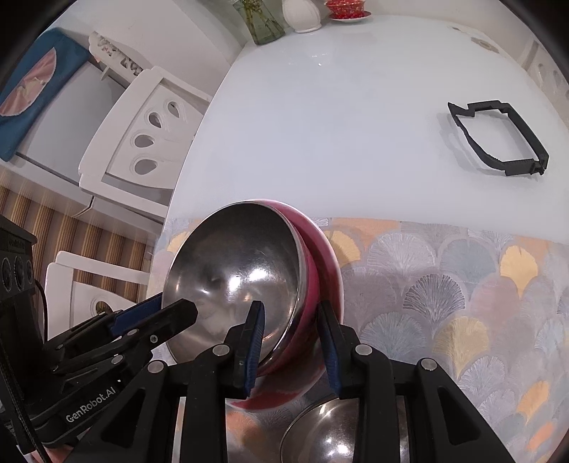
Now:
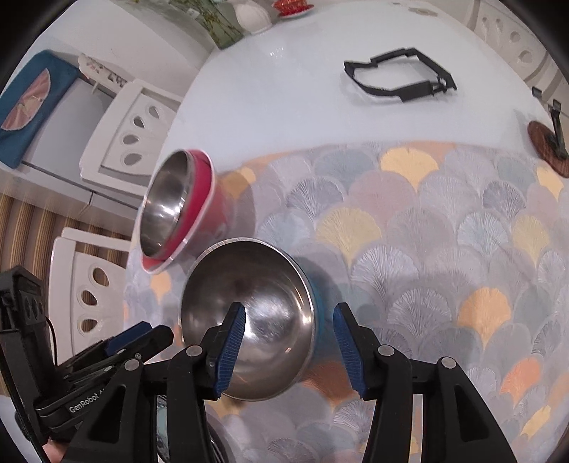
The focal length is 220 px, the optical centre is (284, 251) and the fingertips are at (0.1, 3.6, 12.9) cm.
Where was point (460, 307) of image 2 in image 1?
[521, 398]
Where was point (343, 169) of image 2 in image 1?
[469, 269]
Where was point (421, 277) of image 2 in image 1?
[505, 379]
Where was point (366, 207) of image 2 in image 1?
[482, 317]
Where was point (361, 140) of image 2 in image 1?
[477, 225]
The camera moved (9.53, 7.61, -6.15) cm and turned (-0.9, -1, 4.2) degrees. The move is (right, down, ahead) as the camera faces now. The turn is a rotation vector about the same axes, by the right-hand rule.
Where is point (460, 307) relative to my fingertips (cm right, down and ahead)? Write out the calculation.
Same point in image 1: (521, 398)
Lens distortion: too large to triangulate
Depth by eye ~ 12.7 cm
Right of the camera ~ 13.7 cm
Down from the camera ~ 4.4 cm
Offset = (right, down, depth) - fingertips = (13.7, 4.4, 12.7) - (0.1, 3.6, 12.9) = (13.6, 0.8, -0.2) cm
Between the fingers? no
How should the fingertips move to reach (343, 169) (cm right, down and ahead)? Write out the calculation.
Same point in image 1: (469, 269)
Lens distortion: too large to triangulate
Depth by eye ~ 18.9 cm
Right of the camera ~ 5.4 cm
Down from the camera ~ -7.6 cm
Offset = (right, down, depth) - fingertips = (5.4, -7.6, 18.9) - (0.1, 3.6, 12.9) = (5.3, -11.2, 6.0) cm
Between the fingers? no
